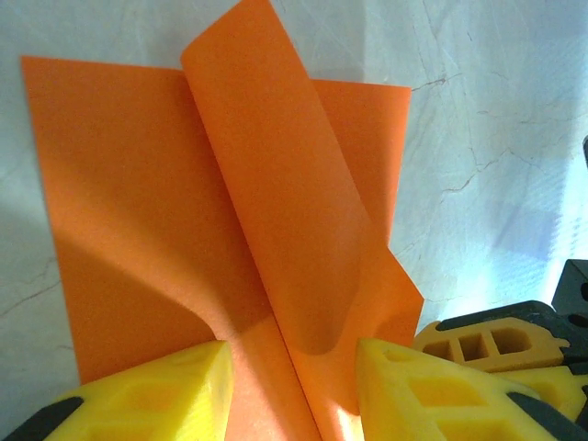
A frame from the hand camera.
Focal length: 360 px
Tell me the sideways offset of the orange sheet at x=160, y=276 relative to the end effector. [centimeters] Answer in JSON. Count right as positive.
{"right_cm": -2.8}
